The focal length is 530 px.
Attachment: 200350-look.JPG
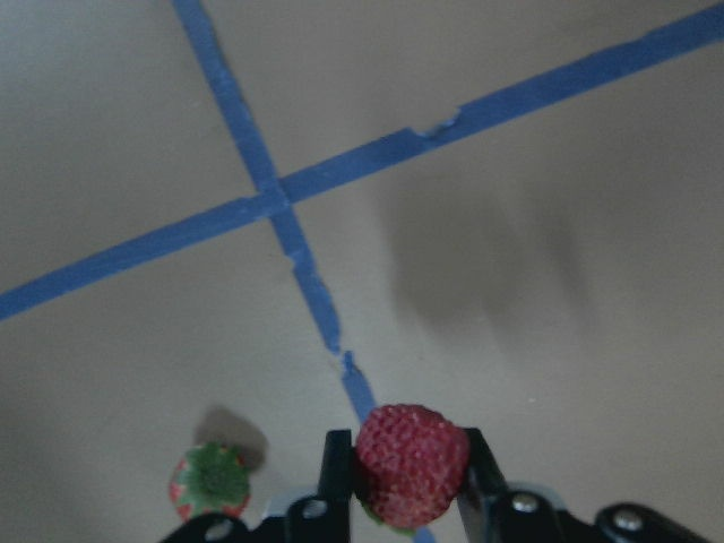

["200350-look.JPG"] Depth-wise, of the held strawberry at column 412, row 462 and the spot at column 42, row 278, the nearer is the held strawberry at column 412, row 462.
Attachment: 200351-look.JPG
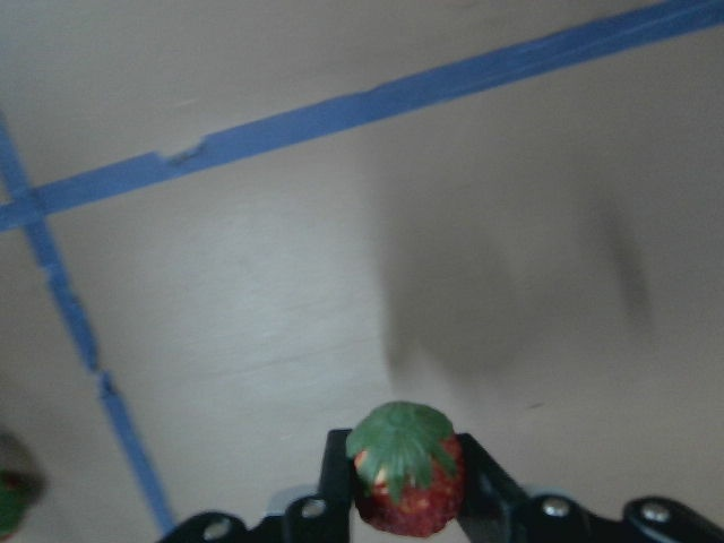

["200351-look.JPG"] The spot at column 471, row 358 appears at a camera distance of 17.8 cm.
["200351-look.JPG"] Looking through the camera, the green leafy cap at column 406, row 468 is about 12.0 cm away.
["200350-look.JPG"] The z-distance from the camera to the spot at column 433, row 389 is 20.3 cm.
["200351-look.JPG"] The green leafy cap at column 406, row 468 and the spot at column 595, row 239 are 9.3 cm apart.
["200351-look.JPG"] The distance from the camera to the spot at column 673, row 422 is 17.4 cm.
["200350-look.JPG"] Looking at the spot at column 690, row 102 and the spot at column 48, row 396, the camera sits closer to the spot at column 690, row 102.
